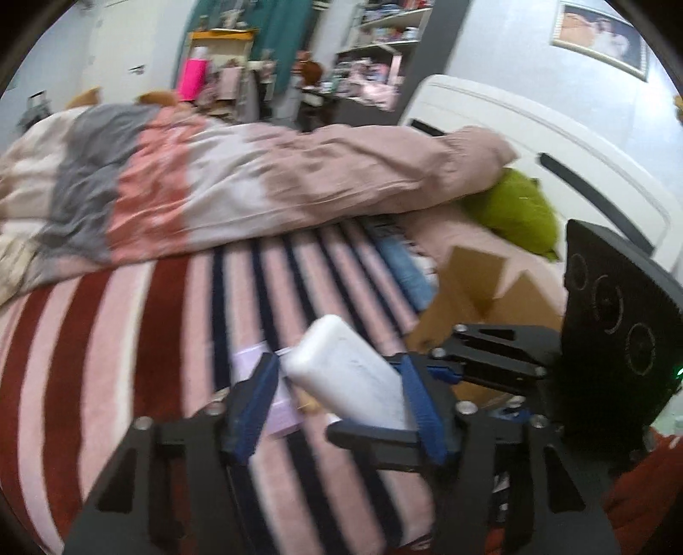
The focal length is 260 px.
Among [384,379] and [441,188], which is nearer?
[384,379]

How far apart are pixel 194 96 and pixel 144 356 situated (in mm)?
2455

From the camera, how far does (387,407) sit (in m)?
0.12

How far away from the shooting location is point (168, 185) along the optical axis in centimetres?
36.1

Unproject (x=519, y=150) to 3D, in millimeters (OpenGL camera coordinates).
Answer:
(673, 521, -710)

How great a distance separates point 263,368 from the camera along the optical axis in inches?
4.38

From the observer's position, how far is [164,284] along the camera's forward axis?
0.35 meters

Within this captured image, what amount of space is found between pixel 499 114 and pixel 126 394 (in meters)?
1.35

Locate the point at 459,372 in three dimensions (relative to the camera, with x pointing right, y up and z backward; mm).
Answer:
(65, -45, -127)

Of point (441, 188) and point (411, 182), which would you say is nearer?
point (411, 182)

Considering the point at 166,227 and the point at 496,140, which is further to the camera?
the point at 496,140

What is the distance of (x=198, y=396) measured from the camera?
25.1cm

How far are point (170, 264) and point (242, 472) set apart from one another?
348 millimetres

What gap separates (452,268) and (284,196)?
0.33 metres

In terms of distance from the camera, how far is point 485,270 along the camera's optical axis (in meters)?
0.35

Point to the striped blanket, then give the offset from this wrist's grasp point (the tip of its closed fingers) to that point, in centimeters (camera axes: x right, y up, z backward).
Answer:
(128,363), offset (-26.4, -5.8, -10.7)

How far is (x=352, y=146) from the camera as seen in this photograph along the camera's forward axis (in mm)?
533

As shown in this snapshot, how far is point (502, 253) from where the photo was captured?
1.921ft
